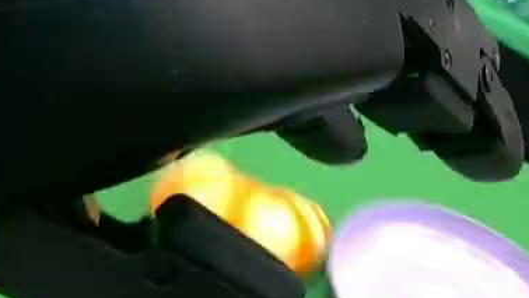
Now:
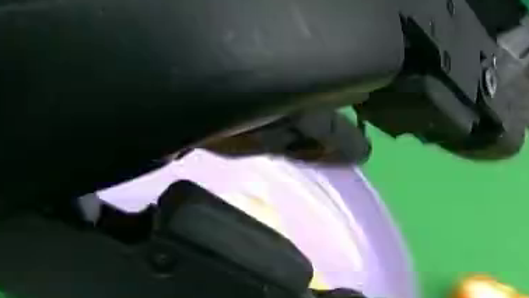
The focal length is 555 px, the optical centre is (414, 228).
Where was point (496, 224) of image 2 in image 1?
out of view
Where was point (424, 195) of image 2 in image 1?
out of view
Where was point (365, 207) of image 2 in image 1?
out of view
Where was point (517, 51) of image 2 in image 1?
out of view
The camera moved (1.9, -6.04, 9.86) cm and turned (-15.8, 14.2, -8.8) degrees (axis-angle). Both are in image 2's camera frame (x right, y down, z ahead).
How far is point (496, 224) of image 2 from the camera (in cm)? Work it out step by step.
In image 1: out of view, so can't triangulate
Depth ≈ 48.2 cm
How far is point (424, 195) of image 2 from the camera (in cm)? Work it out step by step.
In image 1: out of view, so can't triangulate
Depth ≈ 42.6 cm
